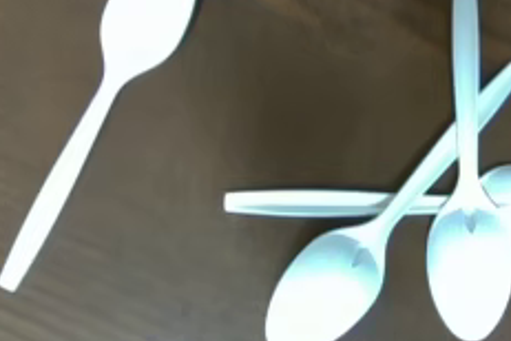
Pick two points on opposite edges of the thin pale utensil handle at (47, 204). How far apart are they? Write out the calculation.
Real size ~ 10.1 cm
Opposite edges: (5, 290), (109, 82)
Size in pixels = sqrt((109 - 5)**2 + (290 - 82)**2) = 233 px
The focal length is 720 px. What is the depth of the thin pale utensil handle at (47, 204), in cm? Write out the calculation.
Distance from the camera = focal length * real size / size in pixels = 720 * 10.1 / 233 = 31.2 cm
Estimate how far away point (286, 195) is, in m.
0.317
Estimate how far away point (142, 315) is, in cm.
30.9
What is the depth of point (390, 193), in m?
0.319
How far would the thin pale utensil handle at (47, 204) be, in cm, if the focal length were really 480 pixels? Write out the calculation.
Distance from the camera = focal length * real size / size in pixels = 480 * 10.1 / 233 = 20.8 cm
